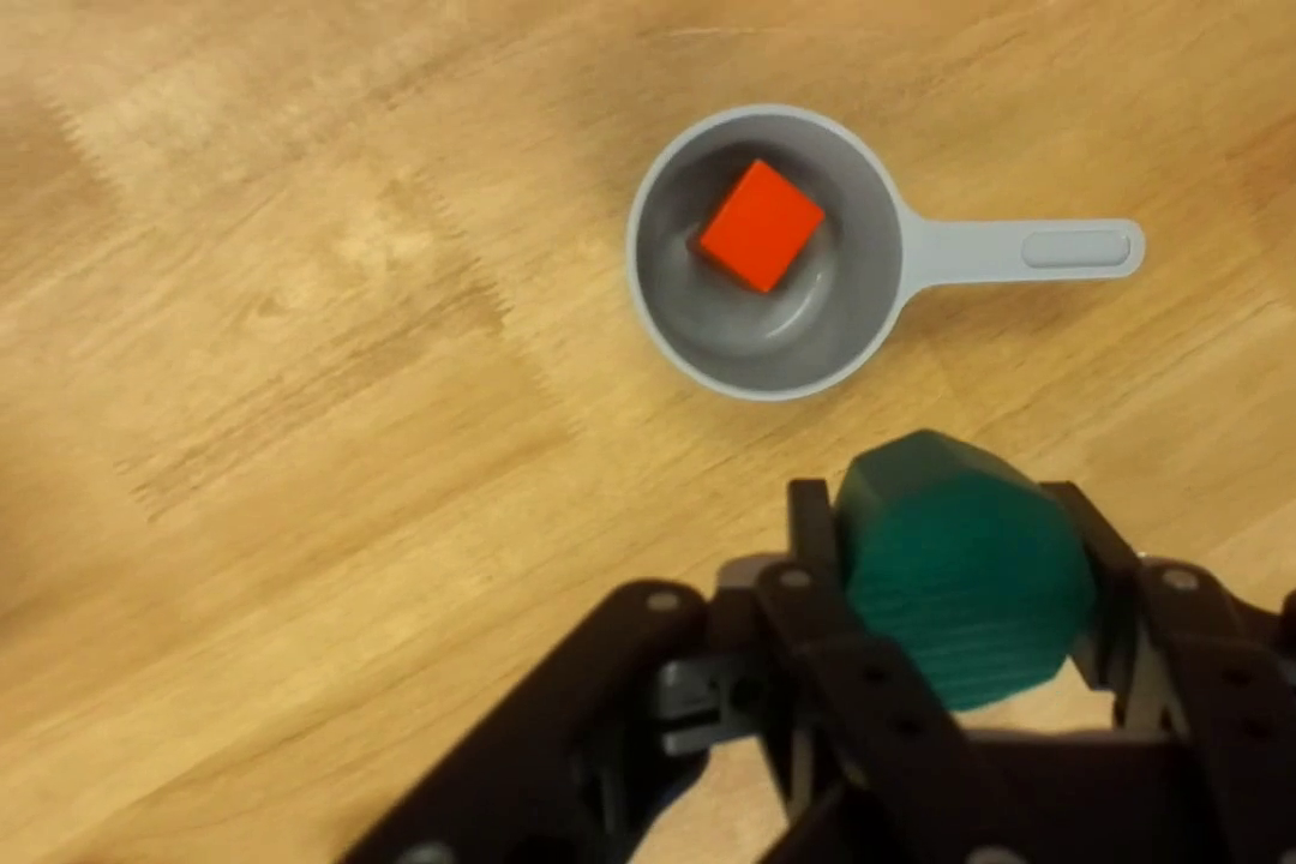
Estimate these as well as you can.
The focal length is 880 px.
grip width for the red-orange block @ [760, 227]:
2.9 cm.
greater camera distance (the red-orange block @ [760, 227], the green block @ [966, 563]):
The red-orange block.
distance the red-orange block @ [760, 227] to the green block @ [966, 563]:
17.2 cm.
